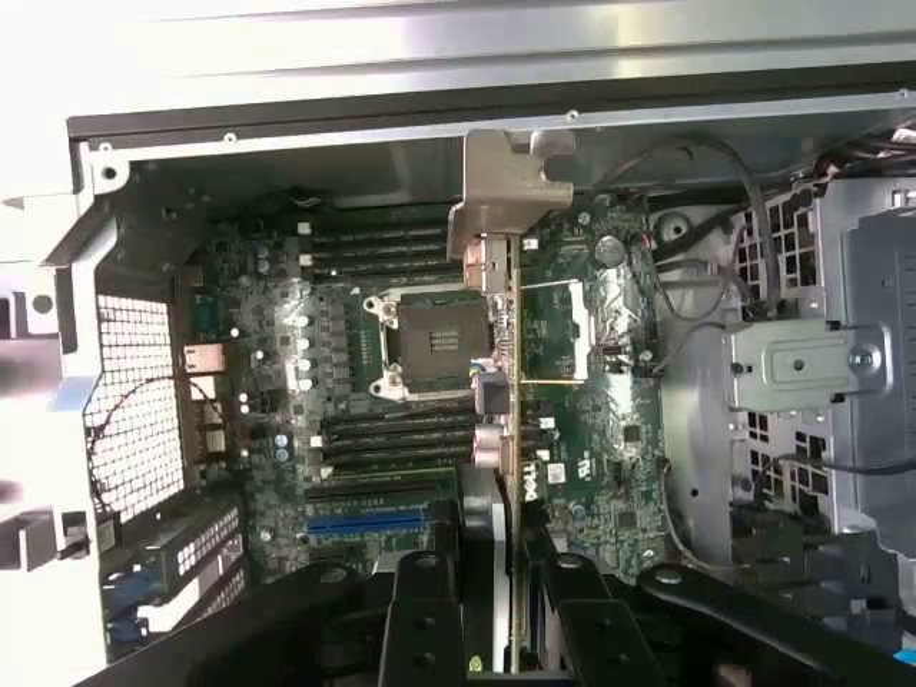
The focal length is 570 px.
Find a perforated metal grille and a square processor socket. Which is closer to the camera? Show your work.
Perforated metal grille: at (135, 457), depth ≈ 28.7 cm
Square processor socket: at (440, 337), depth ≈ 37.4 cm
Comparison: 28.7 < 37.4
Closer: perforated metal grille
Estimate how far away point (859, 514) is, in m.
0.307
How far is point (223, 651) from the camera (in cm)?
7.8
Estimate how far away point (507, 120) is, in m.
0.227
